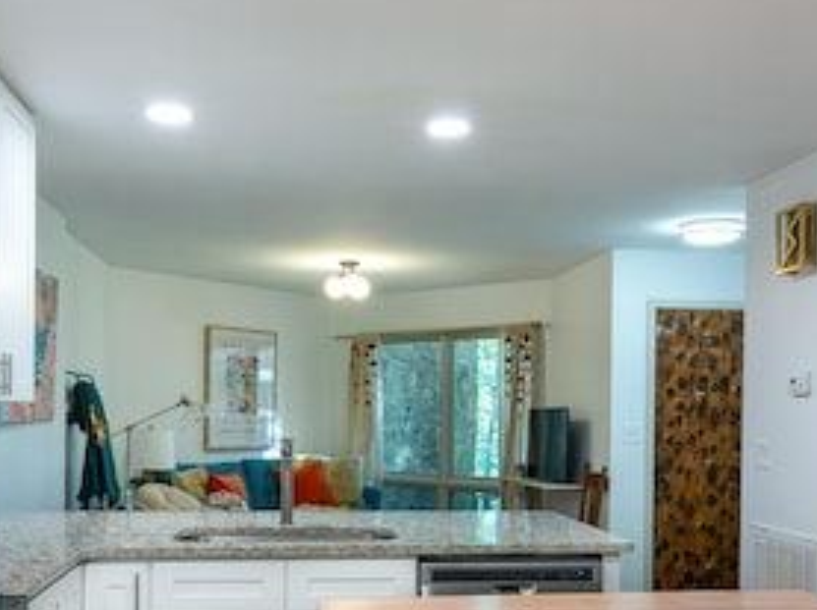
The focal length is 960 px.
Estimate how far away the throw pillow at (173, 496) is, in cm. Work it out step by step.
Edge pixels: (134, 495), (199, 498)
Actual size ≈ 39.2 cm
Size in pixels = √((199 − 134)² + (498 − 495)²) = 65 px
Depth = focal length × actual size / size in pixels = 960 × 39.2 / 65 = 579.0 cm
